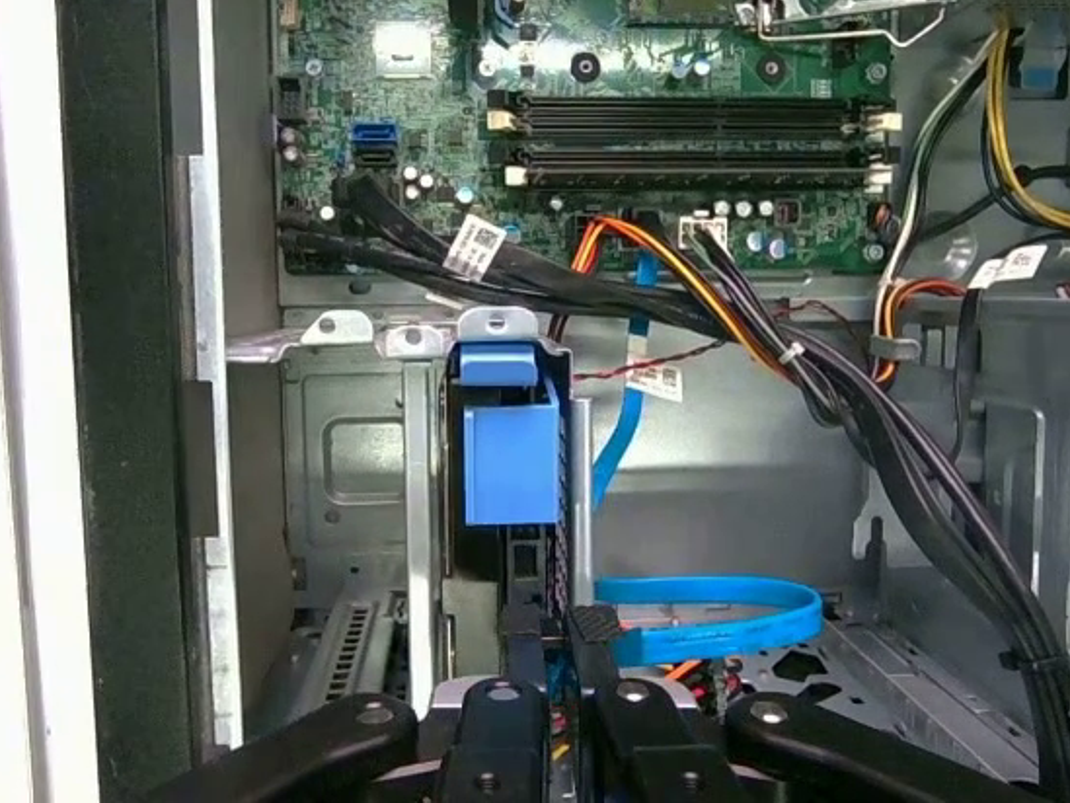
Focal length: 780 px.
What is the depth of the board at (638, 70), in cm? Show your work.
Actual size ≈ 24.2 cm
Opposite edges: (277, 70), (889, 70)
Apparent size = 889 - 277 = 612 px
Distance from the camera = focal length · actual size / apparent size = 780 · 24.2 / 612 = 30.8 cm
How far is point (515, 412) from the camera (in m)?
0.169
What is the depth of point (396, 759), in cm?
10.3
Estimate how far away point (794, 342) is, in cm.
26.0
